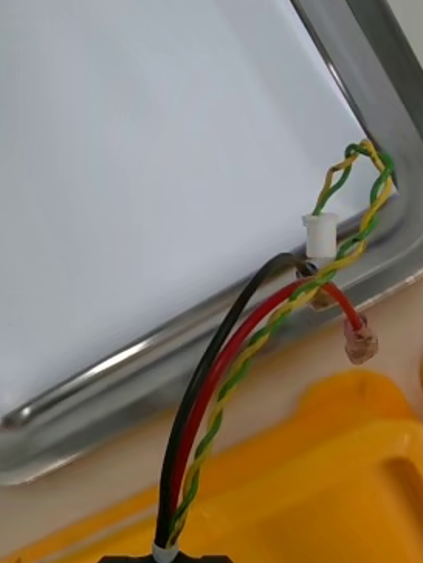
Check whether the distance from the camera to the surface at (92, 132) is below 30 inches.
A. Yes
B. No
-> A
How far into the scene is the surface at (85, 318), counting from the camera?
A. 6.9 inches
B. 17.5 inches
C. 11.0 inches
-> C
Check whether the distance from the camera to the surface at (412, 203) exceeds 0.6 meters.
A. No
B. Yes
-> A
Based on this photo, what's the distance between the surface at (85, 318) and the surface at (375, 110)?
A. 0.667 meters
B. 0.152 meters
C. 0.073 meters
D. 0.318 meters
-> B
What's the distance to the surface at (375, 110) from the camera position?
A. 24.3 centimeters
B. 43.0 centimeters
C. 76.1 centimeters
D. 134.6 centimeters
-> A
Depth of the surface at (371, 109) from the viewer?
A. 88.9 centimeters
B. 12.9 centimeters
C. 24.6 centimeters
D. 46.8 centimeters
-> C
